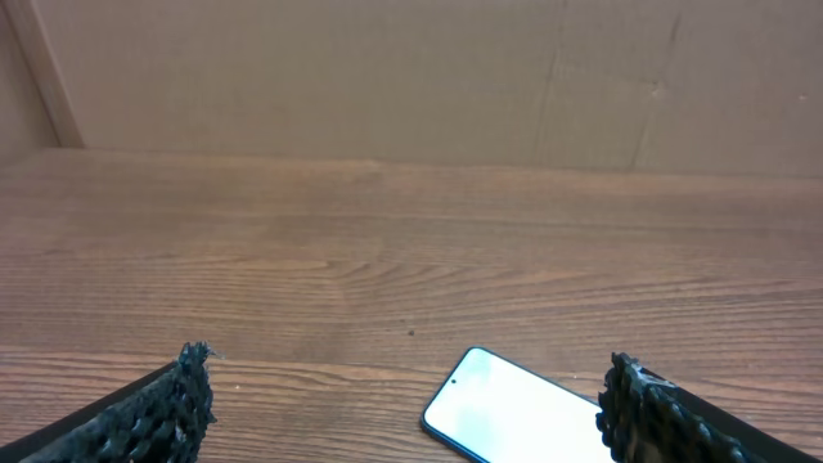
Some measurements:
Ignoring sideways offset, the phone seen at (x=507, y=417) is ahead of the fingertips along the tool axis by 10.9 cm.
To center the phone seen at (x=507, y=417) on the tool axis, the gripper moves 5.9 cm right and 14.3 cm down.
